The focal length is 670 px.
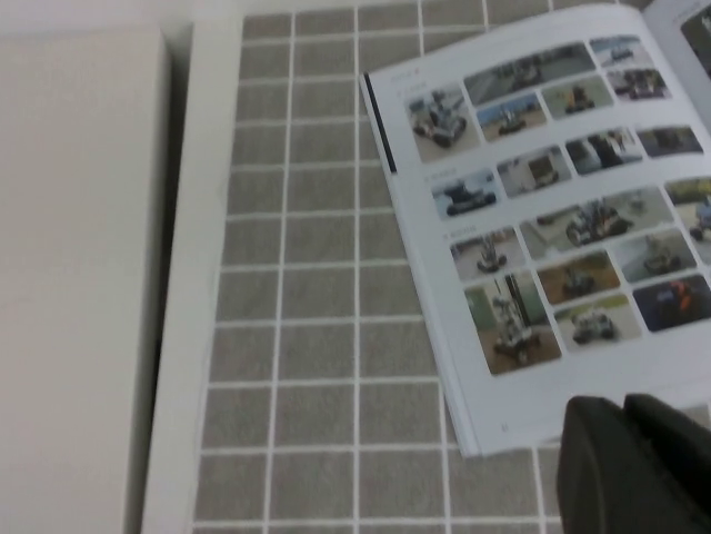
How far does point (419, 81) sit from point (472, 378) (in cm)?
22.5

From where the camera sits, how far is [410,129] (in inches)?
18.44

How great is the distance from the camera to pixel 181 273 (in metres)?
0.43

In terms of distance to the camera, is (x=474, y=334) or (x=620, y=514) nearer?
(x=620, y=514)

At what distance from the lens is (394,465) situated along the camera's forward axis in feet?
1.22

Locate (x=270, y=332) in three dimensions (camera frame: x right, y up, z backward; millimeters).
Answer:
(-50, -35, -411)

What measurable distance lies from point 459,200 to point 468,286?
62mm

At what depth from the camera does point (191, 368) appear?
0.41 m

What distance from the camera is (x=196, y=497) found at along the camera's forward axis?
37.3 cm

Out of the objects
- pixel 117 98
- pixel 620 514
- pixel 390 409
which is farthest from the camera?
pixel 117 98

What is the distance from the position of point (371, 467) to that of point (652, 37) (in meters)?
0.37

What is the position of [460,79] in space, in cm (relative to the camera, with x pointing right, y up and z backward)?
(7.8, 14.0, -48.0)

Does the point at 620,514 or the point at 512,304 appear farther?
the point at 512,304

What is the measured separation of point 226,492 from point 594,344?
0.735 feet

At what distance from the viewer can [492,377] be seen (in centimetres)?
38.5

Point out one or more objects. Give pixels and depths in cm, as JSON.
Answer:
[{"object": "book", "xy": [533, 223], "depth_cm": 41.8}, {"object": "white ledge", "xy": [78, 279], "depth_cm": 43.9}]

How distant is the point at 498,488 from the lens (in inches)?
14.24

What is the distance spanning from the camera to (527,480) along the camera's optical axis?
364mm
